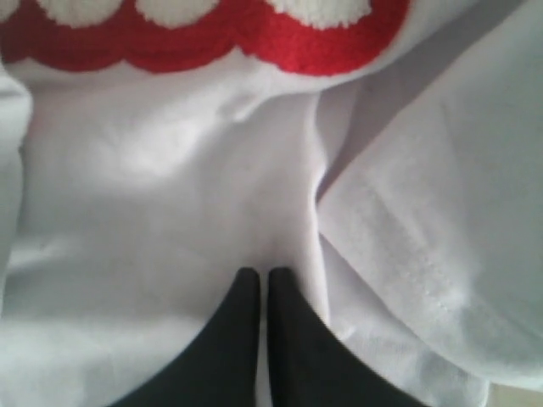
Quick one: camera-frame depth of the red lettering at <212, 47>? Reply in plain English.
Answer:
The depth is 0.114 m.
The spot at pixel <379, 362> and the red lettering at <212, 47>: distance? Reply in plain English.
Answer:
Best guess: 0.106 m.
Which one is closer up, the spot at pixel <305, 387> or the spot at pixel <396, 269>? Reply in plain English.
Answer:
The spot at pixel <305, 387>, by the look of it.
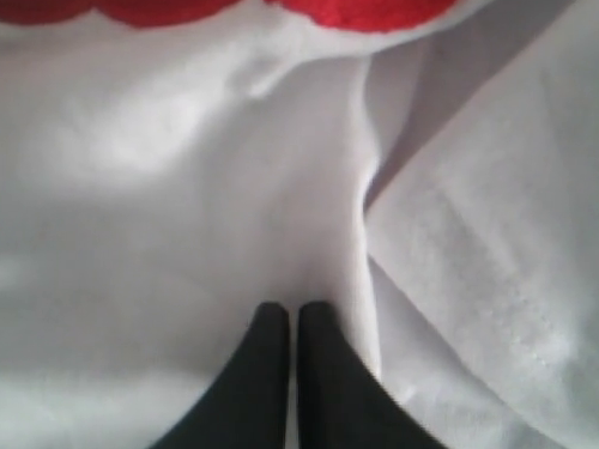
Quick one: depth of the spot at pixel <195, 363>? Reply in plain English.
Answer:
The depth is 0.126 m.
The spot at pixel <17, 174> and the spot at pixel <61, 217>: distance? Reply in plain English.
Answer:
Best guess: 0.012 m.
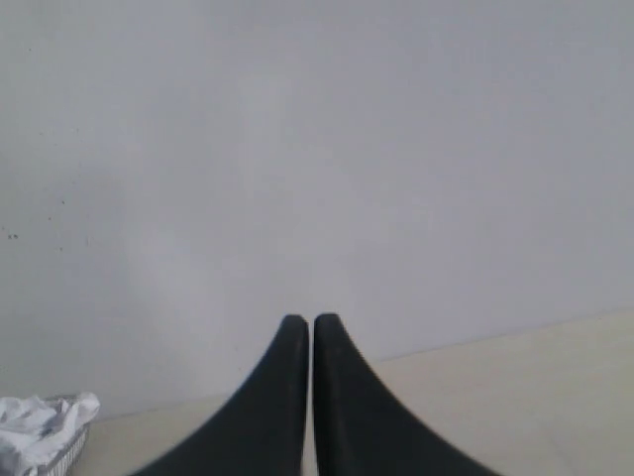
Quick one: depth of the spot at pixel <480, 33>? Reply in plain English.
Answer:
The depth is 0.567 m.
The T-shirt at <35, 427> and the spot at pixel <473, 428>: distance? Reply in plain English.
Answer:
Best guess: 0.493 m.
